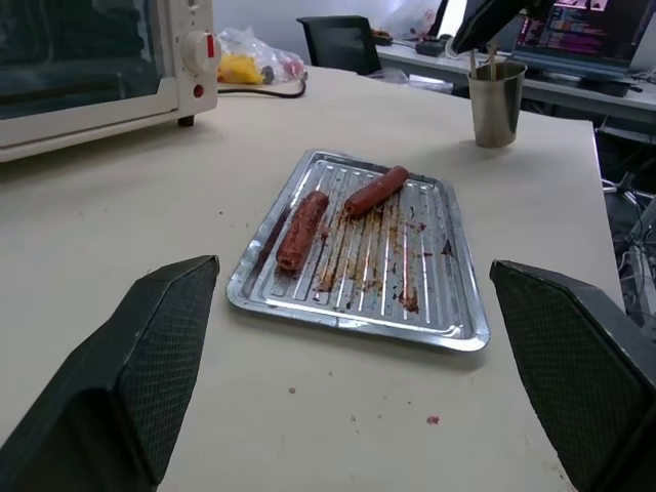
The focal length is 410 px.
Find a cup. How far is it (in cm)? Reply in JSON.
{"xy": [495, 97], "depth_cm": 47.7}
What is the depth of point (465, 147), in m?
0.507
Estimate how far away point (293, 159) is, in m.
0.397
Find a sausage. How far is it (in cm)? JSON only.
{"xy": [297, 241], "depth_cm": 25.9}
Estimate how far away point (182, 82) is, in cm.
41.1
